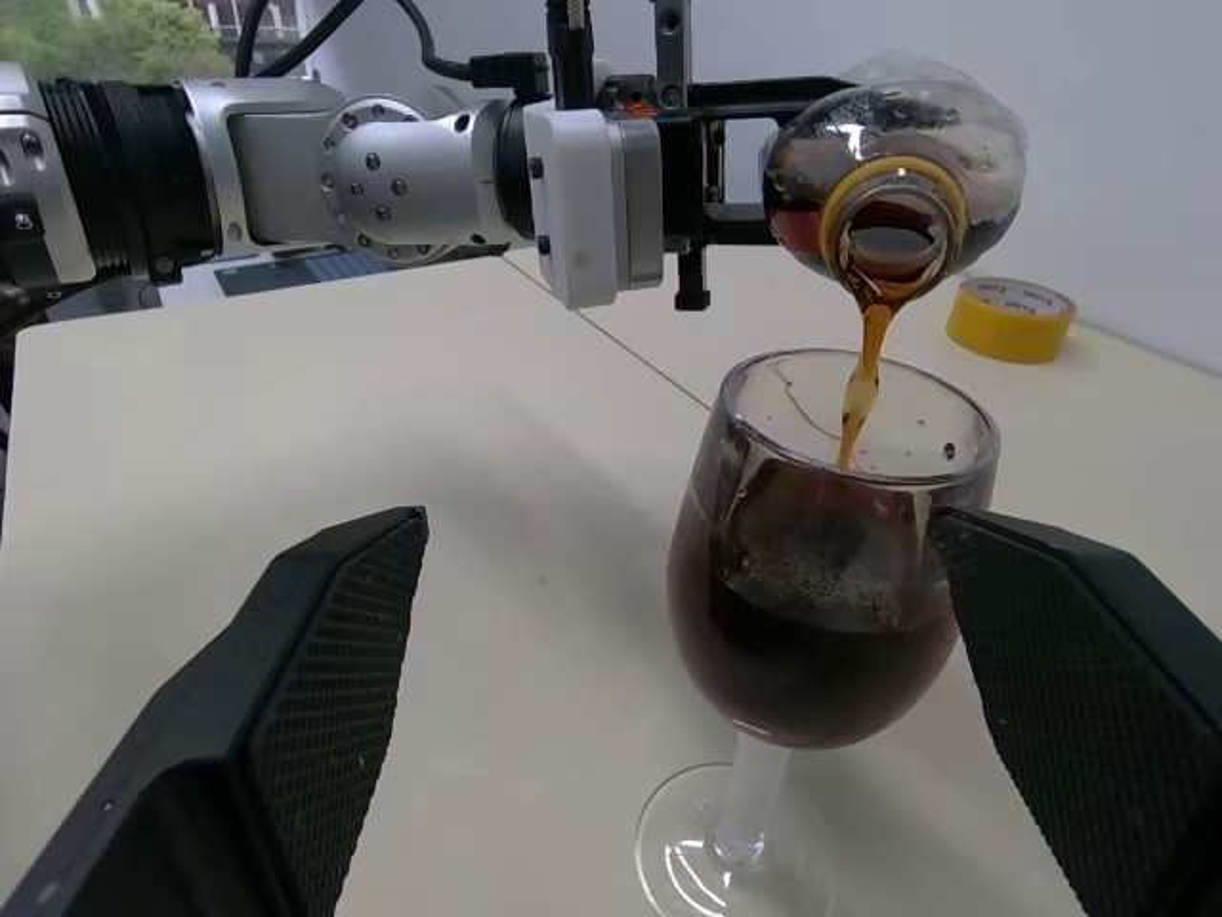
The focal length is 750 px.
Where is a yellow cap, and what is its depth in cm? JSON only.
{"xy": [1007, 319], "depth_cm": 56.5}
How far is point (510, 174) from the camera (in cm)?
25.1
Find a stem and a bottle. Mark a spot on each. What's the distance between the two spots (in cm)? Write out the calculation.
Stem: pixel (757, 772), depth ≈ 23.7 cm
Bottle: pixel (892, 180), depth ≈ 16.5 cm
Offset in the image plane ≈ 16.3 cm
Depth offset = 23.7 − 16.5 = 7.2 cm
Distance = √(offset in the image plane² + depth offset²) = √(16.3² + 7.2²) = 17.8 cm
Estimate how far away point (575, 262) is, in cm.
20.3
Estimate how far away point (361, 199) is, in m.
0.264
